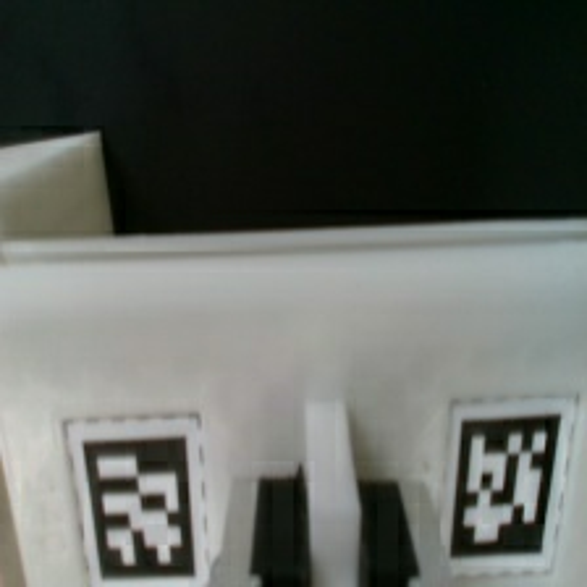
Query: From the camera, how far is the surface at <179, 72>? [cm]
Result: 12.6 centimeters.
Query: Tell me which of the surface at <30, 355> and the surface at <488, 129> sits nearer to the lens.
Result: The surface at <30, 355>.
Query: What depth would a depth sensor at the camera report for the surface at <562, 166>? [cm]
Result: 12.7 centimeters.
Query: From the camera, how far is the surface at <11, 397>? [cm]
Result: 10.6 centimeters.
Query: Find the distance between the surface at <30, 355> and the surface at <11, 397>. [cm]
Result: 0.9 centimeters.
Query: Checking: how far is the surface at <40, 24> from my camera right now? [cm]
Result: 12.5 centimeters.
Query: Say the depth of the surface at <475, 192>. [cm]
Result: 12.9 centimeters.
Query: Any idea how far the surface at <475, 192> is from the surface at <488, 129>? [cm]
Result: 1.1 centimeters.
